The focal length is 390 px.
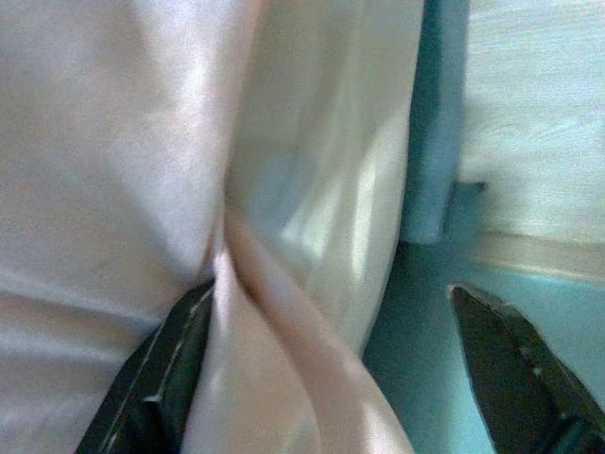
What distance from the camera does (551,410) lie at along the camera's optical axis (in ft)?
0.224

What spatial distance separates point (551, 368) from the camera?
7.3 centimetres

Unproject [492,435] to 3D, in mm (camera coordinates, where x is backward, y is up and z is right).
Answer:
(-85, -47, 41)

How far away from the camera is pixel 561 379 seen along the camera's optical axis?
71mm

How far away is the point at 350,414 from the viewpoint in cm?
10.9

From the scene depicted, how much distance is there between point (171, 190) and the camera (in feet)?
0.292

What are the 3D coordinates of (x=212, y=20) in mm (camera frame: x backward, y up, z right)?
(-81, 43, -20)

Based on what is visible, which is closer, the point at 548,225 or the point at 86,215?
the point at 86,215

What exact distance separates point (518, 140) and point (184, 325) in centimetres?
51.3

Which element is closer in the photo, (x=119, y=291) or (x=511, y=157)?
(x=119, y=291)

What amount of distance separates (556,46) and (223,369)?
1.633ft

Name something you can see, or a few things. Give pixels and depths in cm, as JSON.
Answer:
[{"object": "pillow fabric", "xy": [256, 313], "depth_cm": 10.0}]

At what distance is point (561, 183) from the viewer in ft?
1.585

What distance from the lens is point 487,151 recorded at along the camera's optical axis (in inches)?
19.86

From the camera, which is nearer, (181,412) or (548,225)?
(181,412)

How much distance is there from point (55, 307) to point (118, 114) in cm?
4.2

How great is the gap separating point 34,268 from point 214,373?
1.66 inches

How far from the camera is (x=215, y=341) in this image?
8.8cm
